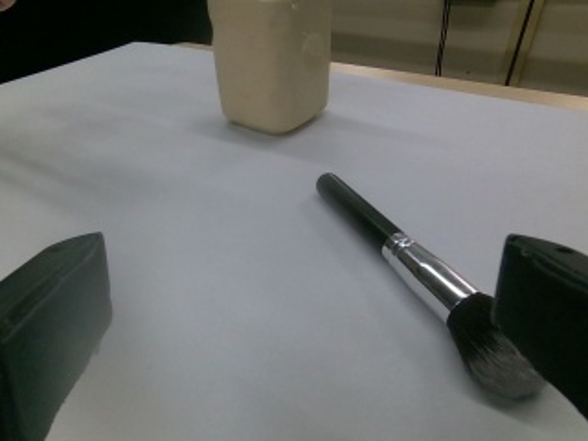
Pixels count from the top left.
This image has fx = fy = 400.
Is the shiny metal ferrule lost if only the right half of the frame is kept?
no
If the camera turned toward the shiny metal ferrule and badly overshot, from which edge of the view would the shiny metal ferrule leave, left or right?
left
